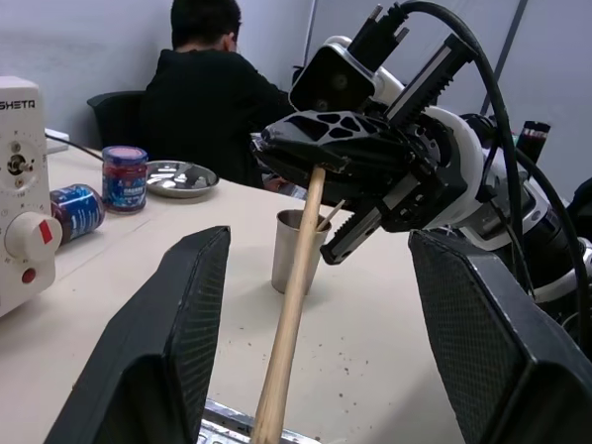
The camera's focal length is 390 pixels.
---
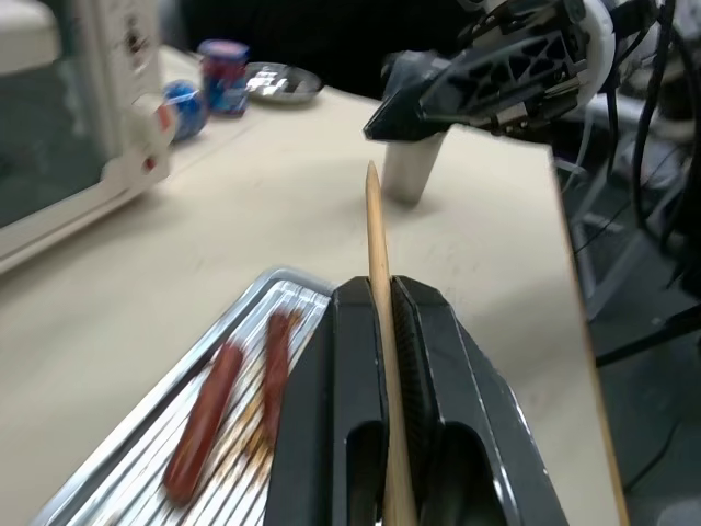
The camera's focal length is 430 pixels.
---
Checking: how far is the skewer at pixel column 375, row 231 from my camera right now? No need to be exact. 12 cm
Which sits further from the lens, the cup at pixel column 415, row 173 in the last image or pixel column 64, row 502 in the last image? the cup at pixel column 415, row 173 in the last image
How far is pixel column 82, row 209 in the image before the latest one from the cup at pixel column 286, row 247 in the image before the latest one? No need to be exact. 24 cm
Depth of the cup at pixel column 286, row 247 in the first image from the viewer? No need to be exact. 44 cm
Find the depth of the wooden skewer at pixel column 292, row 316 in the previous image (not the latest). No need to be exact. 10 cm
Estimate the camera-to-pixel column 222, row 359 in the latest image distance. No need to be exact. 25 cm
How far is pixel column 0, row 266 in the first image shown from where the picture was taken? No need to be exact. 28 cm
